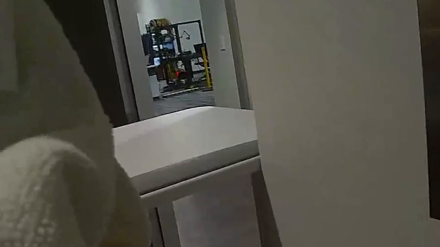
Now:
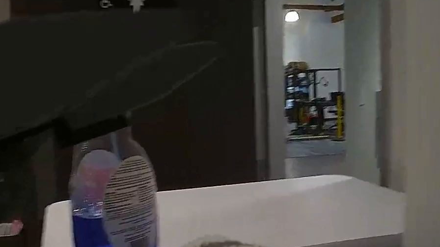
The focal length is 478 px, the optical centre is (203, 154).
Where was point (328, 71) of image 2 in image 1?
[189, 24]
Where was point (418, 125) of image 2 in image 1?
[252, 29]
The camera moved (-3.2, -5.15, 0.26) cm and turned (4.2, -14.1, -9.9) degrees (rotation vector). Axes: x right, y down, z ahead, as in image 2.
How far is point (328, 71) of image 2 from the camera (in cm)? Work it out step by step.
Match in image 1: (189, 24)
Lens distortion: small
With the camera's turn undone = (189, 24) rotated by (-4.2, 14.1, 9.9) degrees = (327, 68)
Parallax in y = 68 - 71 = -3 px, too small to triangulate
Depth by eye: about 468.5 cm
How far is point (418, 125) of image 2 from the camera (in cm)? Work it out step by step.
Match in image 1: (252, 29)
Lens distortion: too large to triangulate
Depth by eye: about 54.7 cm
